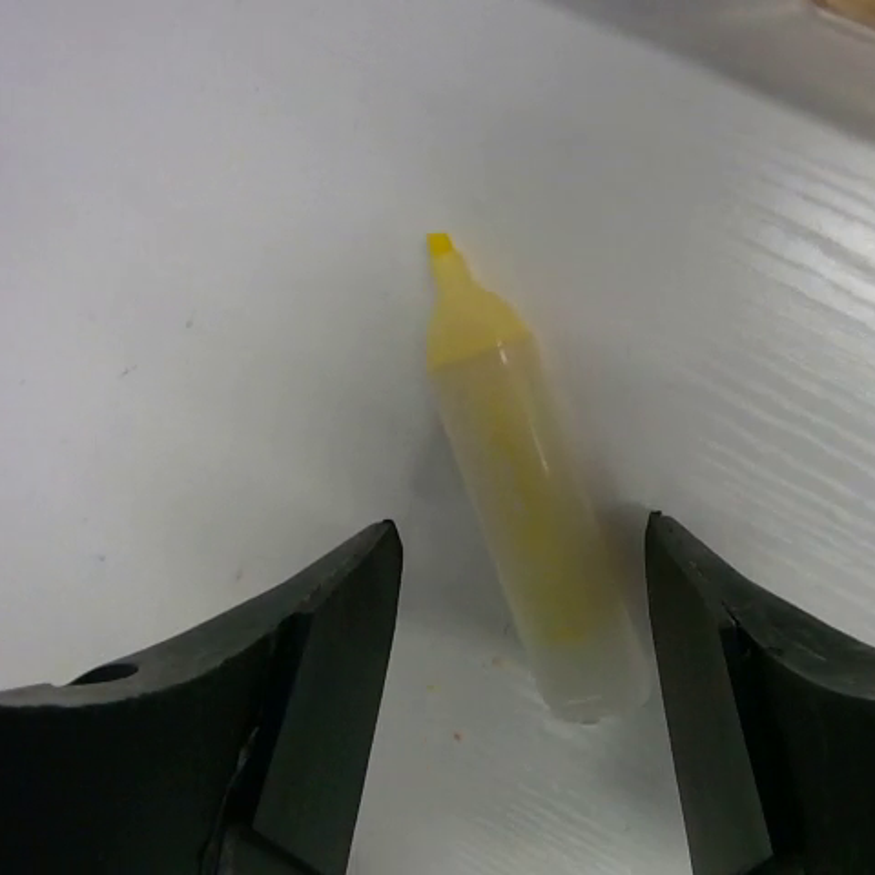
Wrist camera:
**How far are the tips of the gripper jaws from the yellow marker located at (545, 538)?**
About 6 millimetres.

